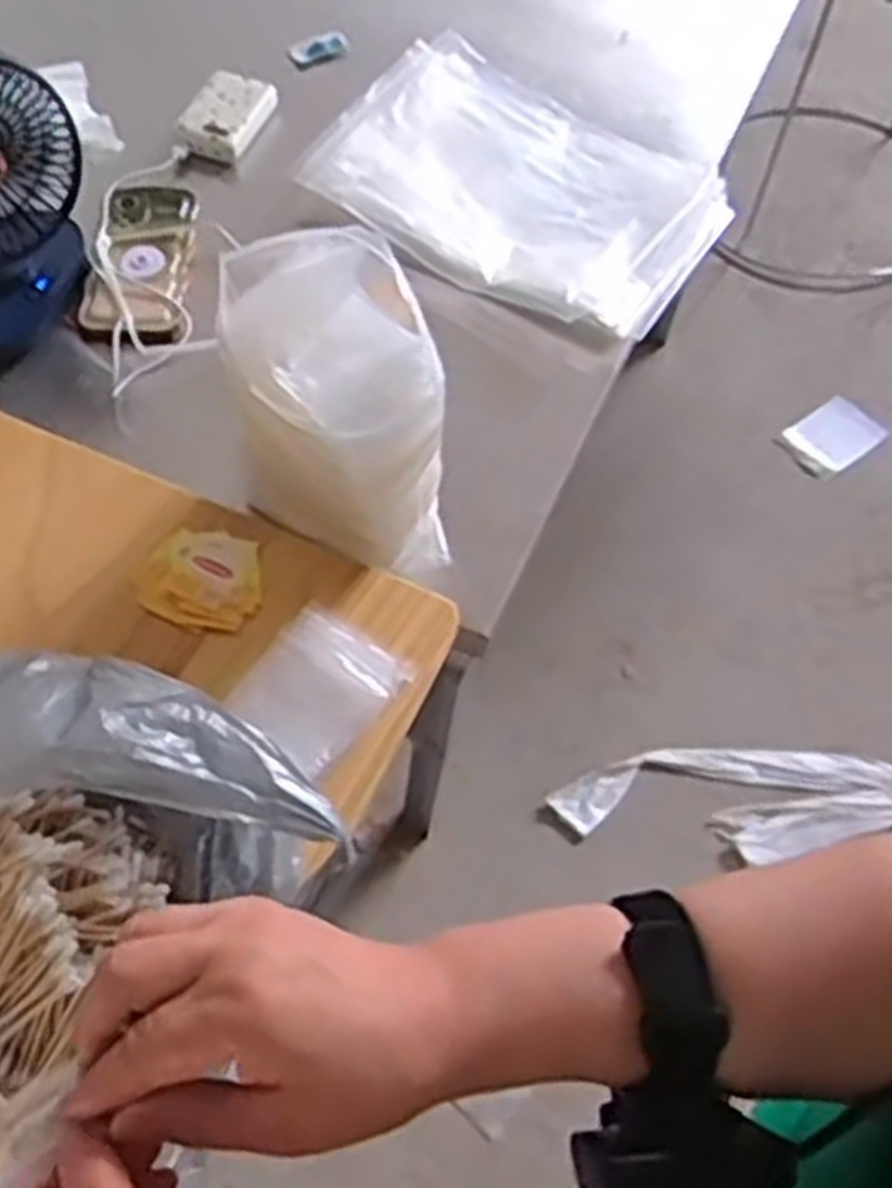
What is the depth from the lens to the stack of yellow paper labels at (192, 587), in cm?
75.8
